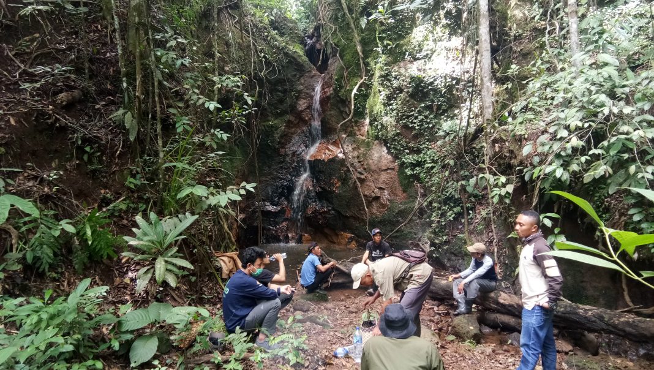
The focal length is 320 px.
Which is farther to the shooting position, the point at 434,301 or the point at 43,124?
the point at 434,301

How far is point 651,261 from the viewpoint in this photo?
402 cm

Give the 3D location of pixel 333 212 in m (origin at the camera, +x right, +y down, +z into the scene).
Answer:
(0.20, 0.86, 10.19)

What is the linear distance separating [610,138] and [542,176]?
35.3 inches

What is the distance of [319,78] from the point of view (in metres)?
11.3

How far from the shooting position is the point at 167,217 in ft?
13.1

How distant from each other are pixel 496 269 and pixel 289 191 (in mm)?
6842

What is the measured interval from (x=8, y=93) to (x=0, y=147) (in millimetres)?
906

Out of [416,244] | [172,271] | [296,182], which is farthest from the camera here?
[296,182]

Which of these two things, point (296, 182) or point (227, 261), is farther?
point (296, 182)

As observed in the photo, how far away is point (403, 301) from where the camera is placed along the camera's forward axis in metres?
4.06

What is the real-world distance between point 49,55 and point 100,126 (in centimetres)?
138

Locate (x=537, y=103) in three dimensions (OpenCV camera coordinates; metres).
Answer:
(3.39, -1.32, 5.21)

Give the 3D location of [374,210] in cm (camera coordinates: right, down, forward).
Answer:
(133, 71, 906)

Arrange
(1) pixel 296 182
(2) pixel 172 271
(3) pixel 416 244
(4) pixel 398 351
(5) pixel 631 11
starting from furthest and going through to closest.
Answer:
(1) pixel 296 182 → (3) pixel 416 244 → (5) pixel 631 11 → (2) pixel 172 271 → (4) pixel 398 351

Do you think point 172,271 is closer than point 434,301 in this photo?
Yes

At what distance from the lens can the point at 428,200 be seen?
7.82m

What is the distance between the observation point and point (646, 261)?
4.06 m

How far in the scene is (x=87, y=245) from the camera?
393cm

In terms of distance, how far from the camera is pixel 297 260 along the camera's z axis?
9.05 meters

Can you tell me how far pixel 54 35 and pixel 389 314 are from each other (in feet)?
20.8

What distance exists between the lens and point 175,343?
356cm

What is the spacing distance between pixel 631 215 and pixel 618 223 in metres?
0.20
